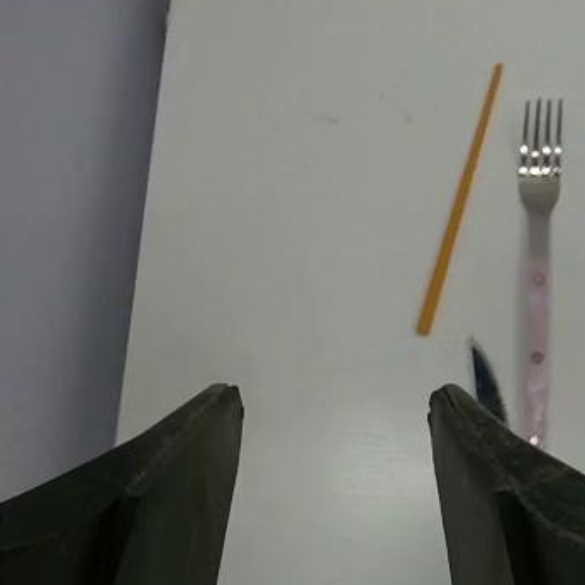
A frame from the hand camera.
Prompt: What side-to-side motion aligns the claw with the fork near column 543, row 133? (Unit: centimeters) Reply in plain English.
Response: The horizontal offset in the image from the tool tip to the fork near column 543, row 133 is 12.3 cm to the right.

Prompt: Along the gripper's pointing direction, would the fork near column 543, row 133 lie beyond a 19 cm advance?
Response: yes

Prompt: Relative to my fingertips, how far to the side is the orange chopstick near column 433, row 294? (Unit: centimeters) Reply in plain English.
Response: To line the gripper up with the orange chopstick near column 433, row 294, it needs to move 5.2 cm to the right.

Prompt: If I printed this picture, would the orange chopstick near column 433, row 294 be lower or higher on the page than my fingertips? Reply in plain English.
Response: In the picture, the orange chopstick near column 433, row 294 appears higher than the fingertips.

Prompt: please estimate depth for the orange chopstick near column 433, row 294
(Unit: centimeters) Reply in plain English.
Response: From the viewpoint of this photo, the orange chopstick near column 433, row 294 is 39.8 cm away.

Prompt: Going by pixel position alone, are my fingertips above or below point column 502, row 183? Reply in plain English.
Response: The fingertips appear below point column 502, row 183 in the 2D image.

